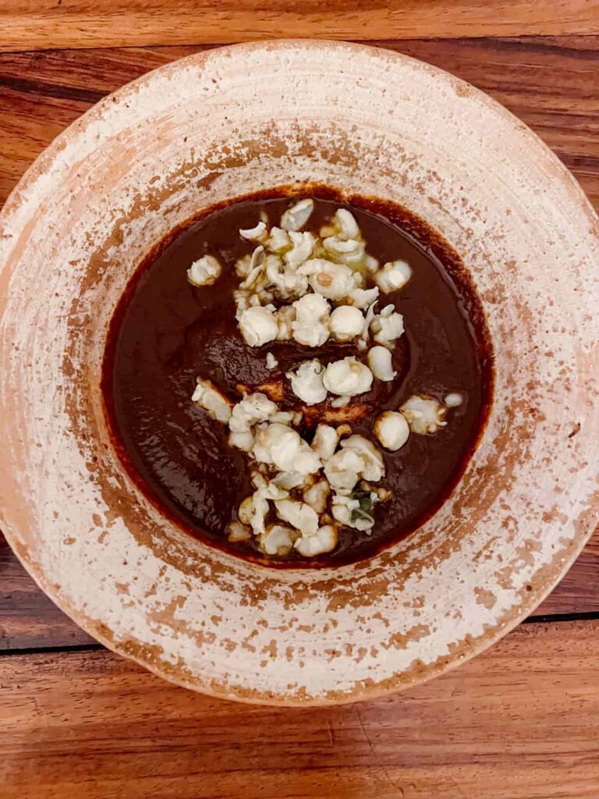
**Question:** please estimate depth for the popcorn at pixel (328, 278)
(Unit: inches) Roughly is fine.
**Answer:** Estimated at 12 inches.

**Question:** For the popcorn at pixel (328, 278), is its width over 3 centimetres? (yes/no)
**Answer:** No.

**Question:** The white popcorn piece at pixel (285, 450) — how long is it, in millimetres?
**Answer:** close to 26 millimetres

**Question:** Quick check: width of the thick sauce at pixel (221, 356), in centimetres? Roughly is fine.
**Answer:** Around 15 centimetres across.

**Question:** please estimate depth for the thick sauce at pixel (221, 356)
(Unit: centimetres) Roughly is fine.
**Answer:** Approximately 31 centimetres.

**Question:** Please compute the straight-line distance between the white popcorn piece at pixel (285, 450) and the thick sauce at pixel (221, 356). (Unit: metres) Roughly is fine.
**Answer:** Best guess: 0.05 metres.

